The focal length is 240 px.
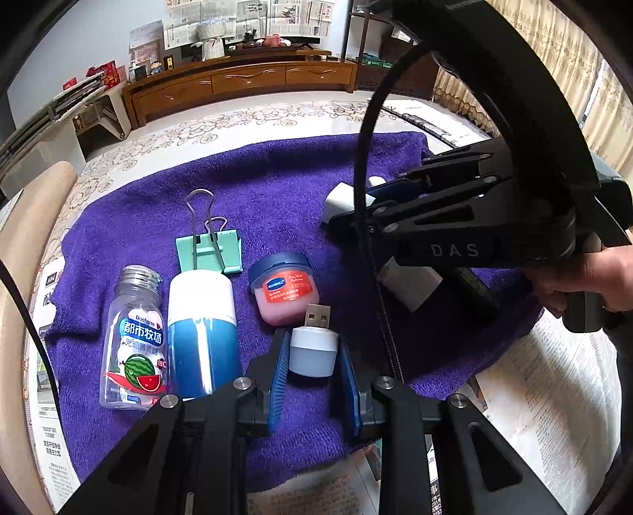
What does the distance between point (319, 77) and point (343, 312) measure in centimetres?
205.4

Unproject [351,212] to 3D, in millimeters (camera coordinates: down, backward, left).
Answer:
(-40, -150, -25)

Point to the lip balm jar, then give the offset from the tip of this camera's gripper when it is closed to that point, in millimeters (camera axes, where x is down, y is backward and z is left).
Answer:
(285,287), offset (-29, 7, 14)

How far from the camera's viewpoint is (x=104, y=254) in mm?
135

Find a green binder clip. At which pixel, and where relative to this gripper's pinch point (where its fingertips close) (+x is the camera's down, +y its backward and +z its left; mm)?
[209, 250], offset (-50, -8, 62)

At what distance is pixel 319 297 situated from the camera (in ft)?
0.431

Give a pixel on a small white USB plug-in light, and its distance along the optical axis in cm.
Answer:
(314, 349), 10.2 cm

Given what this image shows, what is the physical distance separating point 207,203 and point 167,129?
249 mm

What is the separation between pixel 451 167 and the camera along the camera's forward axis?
121 millimetres

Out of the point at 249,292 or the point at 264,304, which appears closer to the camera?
the point at 264,304

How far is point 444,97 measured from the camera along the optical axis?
1.777 m

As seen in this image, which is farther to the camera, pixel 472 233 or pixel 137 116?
pixel 137 116

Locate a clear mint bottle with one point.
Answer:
(134,337)

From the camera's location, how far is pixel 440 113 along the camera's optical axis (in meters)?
0.412

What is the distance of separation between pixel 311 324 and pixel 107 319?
0.459 feet

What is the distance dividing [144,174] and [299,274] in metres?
0.237

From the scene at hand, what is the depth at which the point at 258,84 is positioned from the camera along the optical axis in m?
1.358

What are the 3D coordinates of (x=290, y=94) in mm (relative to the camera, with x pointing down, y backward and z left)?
(-1364, -1466, 162)

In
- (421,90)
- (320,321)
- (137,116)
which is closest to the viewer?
(320,321)

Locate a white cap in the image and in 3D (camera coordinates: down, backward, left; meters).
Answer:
[201, 295], at (0.009, -0.102, 0.050)

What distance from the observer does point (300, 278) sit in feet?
0.421

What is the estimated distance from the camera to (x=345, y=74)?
1.474 meters
